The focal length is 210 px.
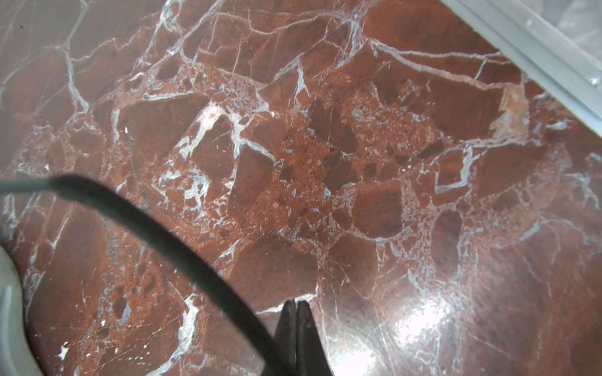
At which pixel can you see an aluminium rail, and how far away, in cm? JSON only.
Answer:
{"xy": [538, 55], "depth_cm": 12.9}

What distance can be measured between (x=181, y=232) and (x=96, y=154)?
120mm

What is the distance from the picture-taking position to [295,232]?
15.3 cm

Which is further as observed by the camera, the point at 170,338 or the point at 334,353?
the point at 170,338

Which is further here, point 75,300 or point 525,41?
point 75,300

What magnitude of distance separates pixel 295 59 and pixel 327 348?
196 mm

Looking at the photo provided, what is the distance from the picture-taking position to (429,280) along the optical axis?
0.131 meters

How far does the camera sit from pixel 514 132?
0.128 metres

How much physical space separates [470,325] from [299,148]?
0.483ft

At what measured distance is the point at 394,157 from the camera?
14.2cm

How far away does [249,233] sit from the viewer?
16.1 centimetres

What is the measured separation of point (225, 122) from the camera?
17.4 centimetres

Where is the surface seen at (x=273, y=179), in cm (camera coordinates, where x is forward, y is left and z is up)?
(16.0, 1.5, 0.7)

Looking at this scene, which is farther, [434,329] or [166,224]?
[166,224]

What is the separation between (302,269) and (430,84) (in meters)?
0.146

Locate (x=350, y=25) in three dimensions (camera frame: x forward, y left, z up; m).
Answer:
(0.157, -0.042, 0.113)

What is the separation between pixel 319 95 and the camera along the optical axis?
15.7 cm

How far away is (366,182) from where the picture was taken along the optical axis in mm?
145
